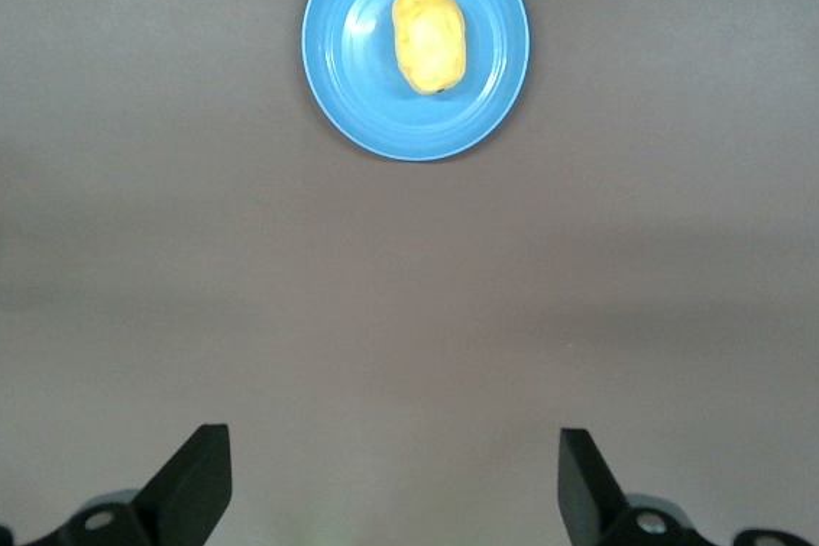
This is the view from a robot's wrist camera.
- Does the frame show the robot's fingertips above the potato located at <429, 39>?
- No.
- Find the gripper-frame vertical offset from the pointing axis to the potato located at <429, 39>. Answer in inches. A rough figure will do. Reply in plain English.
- The gripper's vertical error to the potato located at <429, 39>, expressed in its own frame, is 7in up.
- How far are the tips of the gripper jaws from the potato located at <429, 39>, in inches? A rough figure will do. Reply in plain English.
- Distance from the claw tips to the potato located at <429, 39> is estimated at 15in.
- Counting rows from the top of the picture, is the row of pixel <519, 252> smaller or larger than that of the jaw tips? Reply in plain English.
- The row number is smaller for pixel <519, 252>.
